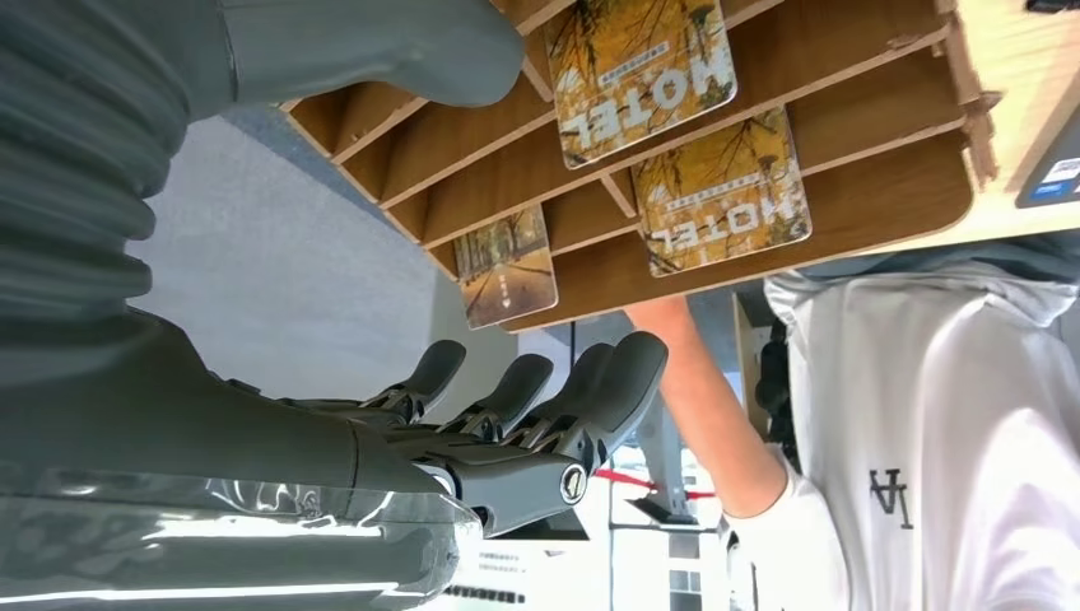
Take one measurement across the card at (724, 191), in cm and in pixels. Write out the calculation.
Actual size ≈ 4.6 cm
Edges: (641, 213), (799, 172)
Apparent size = √((799 − 641)² + (213 − 172)²) = 163 px
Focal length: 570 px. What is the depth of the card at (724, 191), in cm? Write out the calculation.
Depth = focal length × actual size ÷ apparent size = 570 × 4.6 ÷ 163 = 16.1 cm
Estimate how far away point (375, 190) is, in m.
0.208
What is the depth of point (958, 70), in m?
0.132
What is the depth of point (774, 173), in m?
0.158
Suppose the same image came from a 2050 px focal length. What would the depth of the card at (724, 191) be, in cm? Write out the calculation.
Depth = focal length × actual size ÷ apparent size = 2050 × 4.6 ÷ 163 = 57.9 cm
